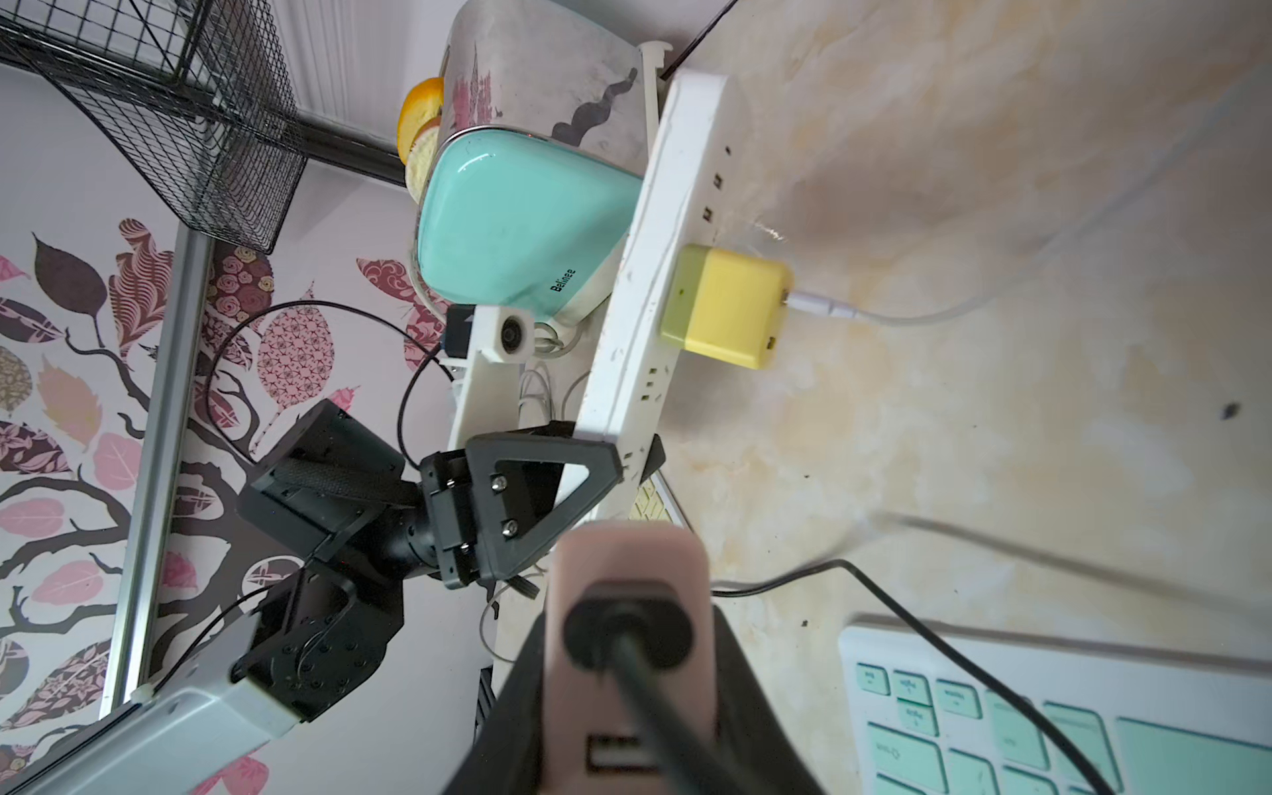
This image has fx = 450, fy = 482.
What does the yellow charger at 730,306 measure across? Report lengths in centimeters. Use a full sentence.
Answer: For the yellow charger at 730,306, the width is 4.6cm.
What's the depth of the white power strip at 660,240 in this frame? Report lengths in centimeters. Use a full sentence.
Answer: From the viewpoint of this photo, the white power strip at 660,240 is 18.1cm away.
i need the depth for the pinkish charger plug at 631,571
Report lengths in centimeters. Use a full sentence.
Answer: The camera sees the pinkish charger plug at 631,571 at a depth of 7.1cm.
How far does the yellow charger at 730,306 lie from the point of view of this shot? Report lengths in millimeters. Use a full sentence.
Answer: The yellow charger at 730,306 appears at a camera distance of 172mm.
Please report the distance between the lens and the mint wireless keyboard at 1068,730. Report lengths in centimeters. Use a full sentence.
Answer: Looking through the camera, the mint wireless keyboard at 1068,730 is about 14.4cm away.
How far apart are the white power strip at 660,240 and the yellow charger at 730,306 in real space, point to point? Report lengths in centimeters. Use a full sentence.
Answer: The direct distance between the white power strip at 660,240 and the yellow charger at 730,306 works out to 3.8cm.
